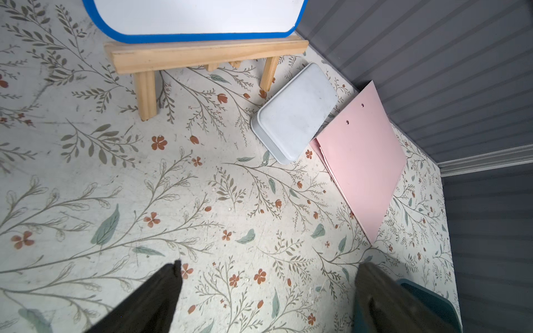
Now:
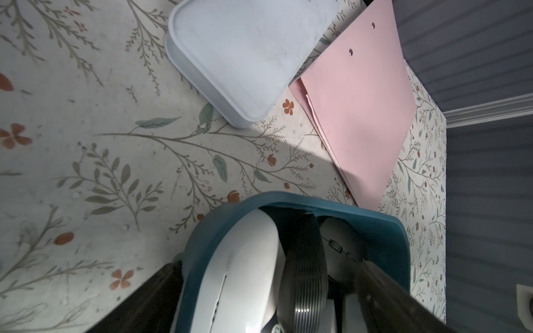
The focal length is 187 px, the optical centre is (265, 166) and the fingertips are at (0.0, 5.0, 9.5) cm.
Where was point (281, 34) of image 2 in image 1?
[306, 116]
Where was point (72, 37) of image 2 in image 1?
[217, 122]
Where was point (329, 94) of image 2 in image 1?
[334, 147]
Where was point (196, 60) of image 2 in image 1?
[267, 131]
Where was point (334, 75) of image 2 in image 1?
[337, 136]
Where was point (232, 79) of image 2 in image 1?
[282, 139]
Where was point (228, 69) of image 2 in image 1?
[281, 135]
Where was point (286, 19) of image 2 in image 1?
[308, 109]
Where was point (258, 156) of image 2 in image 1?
[291, 181]
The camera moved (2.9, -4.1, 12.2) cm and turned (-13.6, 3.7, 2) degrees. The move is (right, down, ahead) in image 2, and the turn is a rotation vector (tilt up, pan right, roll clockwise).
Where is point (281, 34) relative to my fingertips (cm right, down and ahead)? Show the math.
Same point in image 1: (306, 116)
Lens distortion: small
Without the rotation = (306, 116) rotated by (13.6, -3.7, -2) degrees = (294, 64)
Parallax in y = 64 − 34 = 30 px
Pixels from centre = 64 − 166 = -102 px
Depth = (focal length × move down − pixels from centre × move ahead) / parallax = (187 × (-4.1) − (-102) × 12.2) / 30 = (-766.7 − (-1244.4)) / 30 = 477.7 / 30 = 15.9 cm
Right of the camera ≈ 1.3 cm
Down from the camera ≈ -10.6 cm
Offset = (right, down, depth) − fingertips = (1.3, -10.6, 15.9) − (0.0, 5.0, 9.5) = (1.3, -15.6, 6.4) cm
If I closed now, would that point be between the fingertips? no
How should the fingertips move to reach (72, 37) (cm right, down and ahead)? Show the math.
Same point in image 1: (217, 122)
Lens distortion: small
Without the rotation = (217, 122) rotated by (13.6, -3.7, -2) degrees = (196, 72)
Parallax in x = 196 − 72 = 124 px
Pixels from centre = 196 − 265 = -69 px
Depth = (focal length × move right − pixels from centre × move ahead) / parallax = (187 × 2.9 − (-69) × 12.2) / 124 = (542.3 − (-841.8)) / 124 = 1384.1 / 124 = 11.2 cm
Right of the camera ≈ -11.6 cm
Down from the camera ≈ -7.3 cm
Offset = (right, down, depth) − fingertips = (-11.6, -7.3, 11.2) − (0.0, 5.0, 9.5) = (-11.6, -12.3, 1.7) cm
If I closed now, would that point be between the fingertips? no
